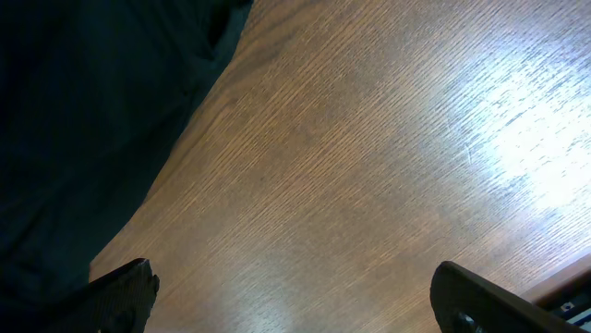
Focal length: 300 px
Could you tell me how far to the left or right the dark fabric located at [114, 65] is from the fingers?
a: right 120 mm b: left 120 mm
b
Moving forward 70 mm along where it's aimed, does the hand stay short of the dark fabric located at [114, 65]?
a: Yes b: No
a
